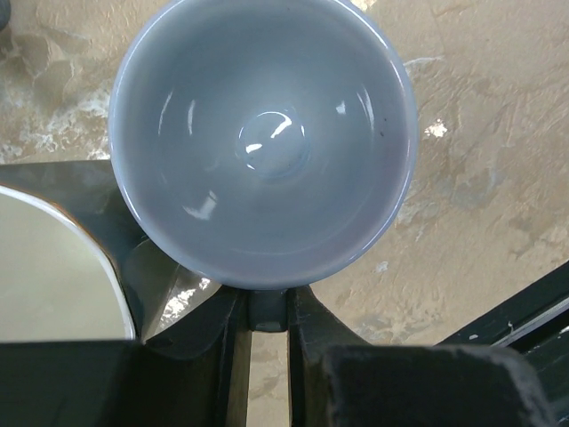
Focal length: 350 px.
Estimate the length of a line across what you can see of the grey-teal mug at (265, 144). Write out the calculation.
Physical size ≈ 8.7 cm
Edge pixels: (110, 144), (417, 144)
Apparent size = 417 - 110 = 307 px
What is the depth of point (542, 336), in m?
0.236
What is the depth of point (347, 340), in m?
0.074
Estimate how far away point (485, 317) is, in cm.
23.1
